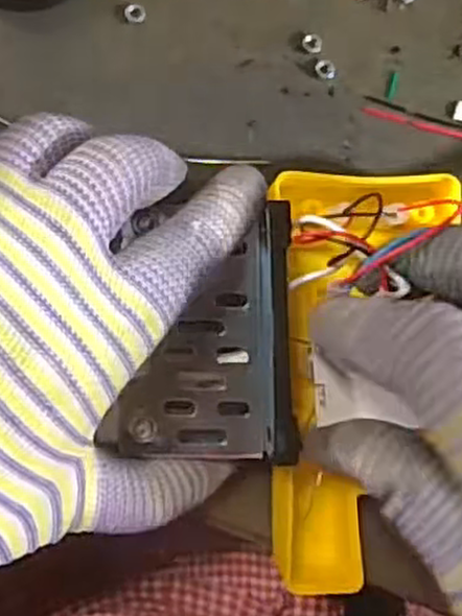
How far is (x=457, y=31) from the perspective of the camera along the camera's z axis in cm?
27.7

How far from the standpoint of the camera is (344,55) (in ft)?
0.873

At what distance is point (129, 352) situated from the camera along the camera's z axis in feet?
0.601

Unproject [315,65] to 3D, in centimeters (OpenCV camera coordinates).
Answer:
(3.0, -8.8, 26.2)

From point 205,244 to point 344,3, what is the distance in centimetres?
12.5

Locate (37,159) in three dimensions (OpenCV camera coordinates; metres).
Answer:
(-0.052, -0.040, 0.190)

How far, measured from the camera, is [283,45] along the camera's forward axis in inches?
10.28

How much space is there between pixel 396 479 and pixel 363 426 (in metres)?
0.016

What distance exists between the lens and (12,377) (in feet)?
0.552

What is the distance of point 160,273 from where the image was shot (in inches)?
7.47

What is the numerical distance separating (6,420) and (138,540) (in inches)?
9.35

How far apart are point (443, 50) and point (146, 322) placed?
0.167 meters

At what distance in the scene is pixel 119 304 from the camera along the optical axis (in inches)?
7.16

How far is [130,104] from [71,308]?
101 millimetres

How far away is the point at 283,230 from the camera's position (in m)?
0.219

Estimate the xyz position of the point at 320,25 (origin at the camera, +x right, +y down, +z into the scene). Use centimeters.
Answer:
(3.3, -10.3, 26.3)

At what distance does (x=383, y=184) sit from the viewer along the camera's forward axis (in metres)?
0.249
